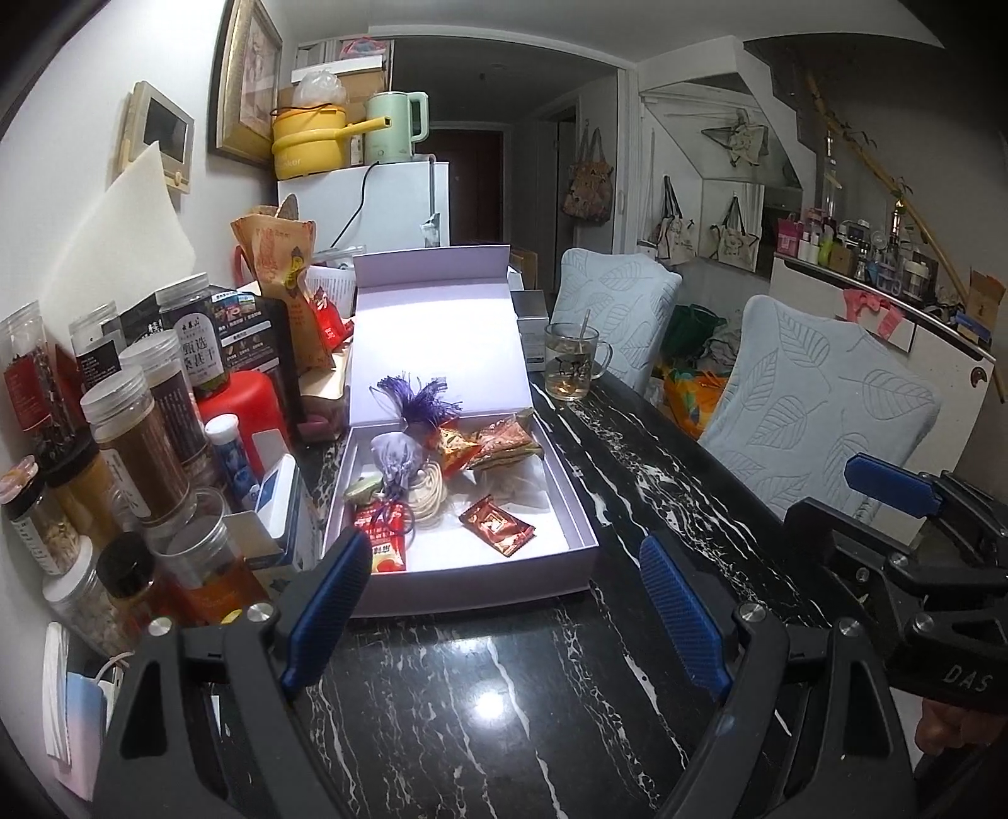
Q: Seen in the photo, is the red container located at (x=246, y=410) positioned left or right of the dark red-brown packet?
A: left
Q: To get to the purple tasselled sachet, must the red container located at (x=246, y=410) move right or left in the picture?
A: right
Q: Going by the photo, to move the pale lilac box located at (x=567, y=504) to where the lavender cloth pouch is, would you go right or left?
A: left
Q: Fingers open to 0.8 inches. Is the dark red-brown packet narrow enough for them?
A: no
